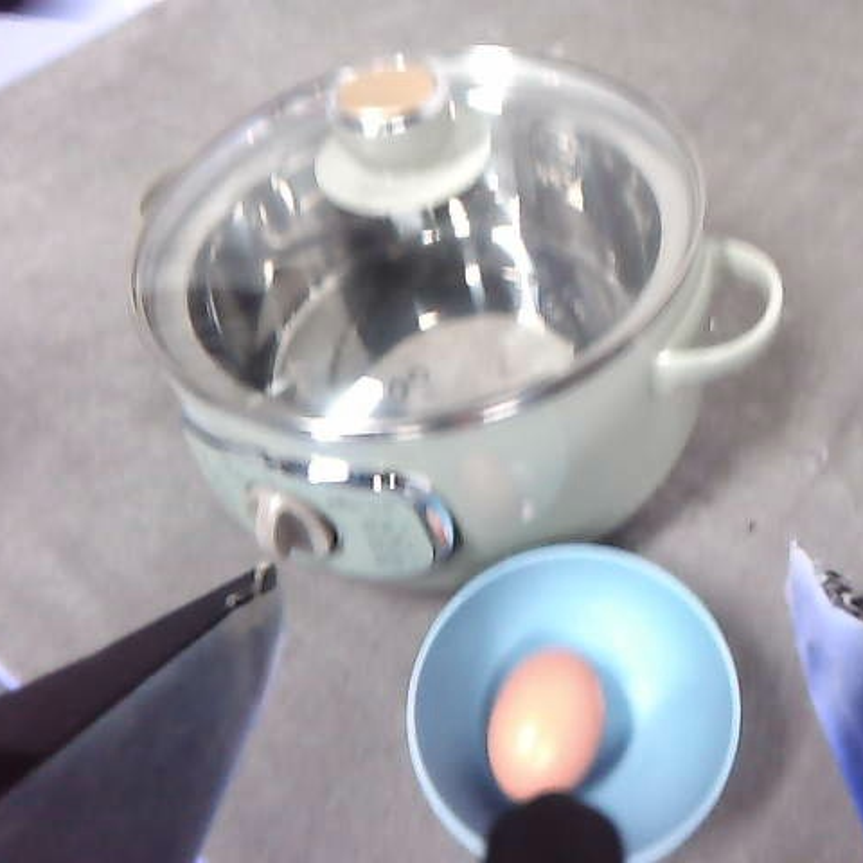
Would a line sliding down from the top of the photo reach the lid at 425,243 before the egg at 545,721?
yes
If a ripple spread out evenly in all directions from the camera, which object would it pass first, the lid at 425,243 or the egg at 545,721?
the egg
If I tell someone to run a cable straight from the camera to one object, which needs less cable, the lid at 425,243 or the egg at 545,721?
the egg
